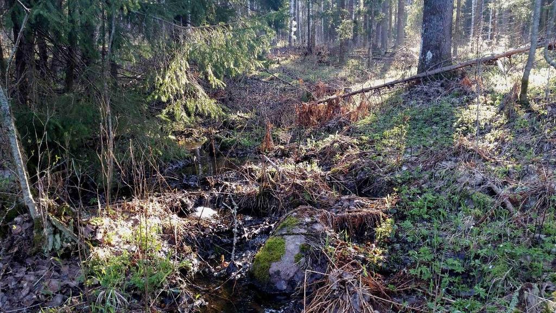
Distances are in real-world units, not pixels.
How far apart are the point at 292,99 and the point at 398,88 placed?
3.19 metres

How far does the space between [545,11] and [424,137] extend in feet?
45.8

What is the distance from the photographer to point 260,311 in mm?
3689

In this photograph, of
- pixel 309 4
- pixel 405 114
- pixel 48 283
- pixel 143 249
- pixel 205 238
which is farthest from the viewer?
pixel 309 4

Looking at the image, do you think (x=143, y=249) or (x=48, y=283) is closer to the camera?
(x=48, y=283)

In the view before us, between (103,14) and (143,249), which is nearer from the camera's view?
(143,249)

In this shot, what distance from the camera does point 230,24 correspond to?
729cm

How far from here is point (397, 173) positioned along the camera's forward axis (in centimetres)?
570

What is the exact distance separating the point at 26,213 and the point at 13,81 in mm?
2150

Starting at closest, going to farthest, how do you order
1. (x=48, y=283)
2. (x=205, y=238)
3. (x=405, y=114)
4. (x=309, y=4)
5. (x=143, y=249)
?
1. (x=48, y=283)
2. (x=143, y=249)
3. (x=205, y=238)
4. (x=405, y=114)
5. (x=309, y=4)

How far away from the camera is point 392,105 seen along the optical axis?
9039mm

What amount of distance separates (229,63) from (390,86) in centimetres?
479

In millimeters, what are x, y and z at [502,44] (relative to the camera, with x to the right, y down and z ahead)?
(6332, -3147, 9727)

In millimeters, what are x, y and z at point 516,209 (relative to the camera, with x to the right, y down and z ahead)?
(2806, 622, 4055)

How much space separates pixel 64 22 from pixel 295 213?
398 centimetres

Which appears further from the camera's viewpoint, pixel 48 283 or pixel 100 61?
pixel 100 61

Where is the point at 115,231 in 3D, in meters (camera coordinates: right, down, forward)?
(-2.07, 0.96, 4.39)

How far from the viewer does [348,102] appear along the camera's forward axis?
9781 mm

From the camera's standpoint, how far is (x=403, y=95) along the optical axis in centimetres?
925

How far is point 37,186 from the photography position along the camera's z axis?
13.1 feet

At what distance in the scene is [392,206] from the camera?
4.92 metres

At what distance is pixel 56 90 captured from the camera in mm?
5484

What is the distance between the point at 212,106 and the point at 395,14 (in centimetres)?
3133
